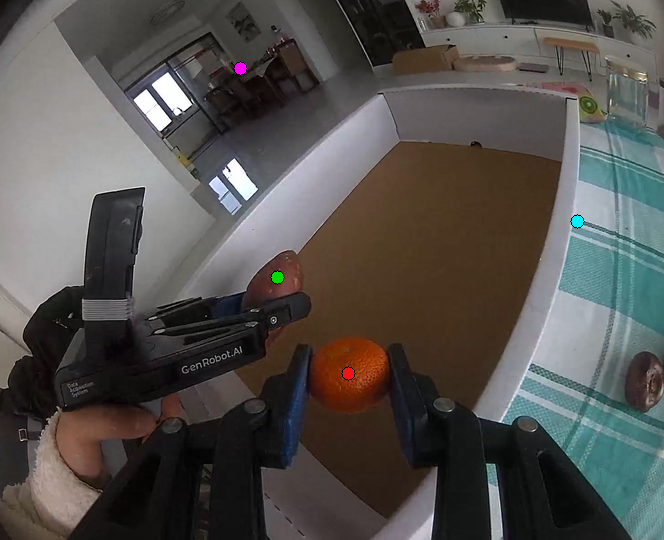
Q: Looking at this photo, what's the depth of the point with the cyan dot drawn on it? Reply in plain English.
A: About 8.3 in from the camera.
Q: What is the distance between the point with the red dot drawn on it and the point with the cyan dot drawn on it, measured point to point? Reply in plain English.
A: Close to 11.6 in.
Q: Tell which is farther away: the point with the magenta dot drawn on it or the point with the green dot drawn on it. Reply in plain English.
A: It's the point with the magenta dot drawn on it.
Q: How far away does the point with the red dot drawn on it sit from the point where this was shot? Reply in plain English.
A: Somewhere near 3.8 in.
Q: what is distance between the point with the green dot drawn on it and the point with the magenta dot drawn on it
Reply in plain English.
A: I'd say 220.7 in.
